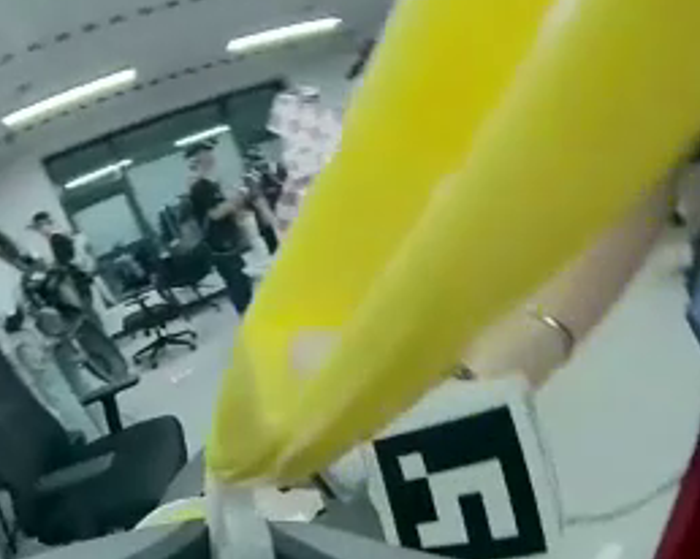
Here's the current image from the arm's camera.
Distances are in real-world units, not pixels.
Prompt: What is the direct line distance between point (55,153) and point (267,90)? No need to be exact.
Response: It's about 3.0 m.

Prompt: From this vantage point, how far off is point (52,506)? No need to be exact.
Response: Estimated at 0.9 m.

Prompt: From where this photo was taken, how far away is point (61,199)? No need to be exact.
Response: About 4.2 m.

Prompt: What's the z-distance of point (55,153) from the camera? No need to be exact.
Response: Point (55,153) sits about 4.2 m away.

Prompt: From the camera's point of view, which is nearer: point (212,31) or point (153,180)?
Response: Point (212,31) is closer to the camera.

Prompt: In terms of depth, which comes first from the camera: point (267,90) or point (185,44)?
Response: It's point (185,44).

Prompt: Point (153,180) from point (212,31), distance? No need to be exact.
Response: Straight line: 2.0 m.

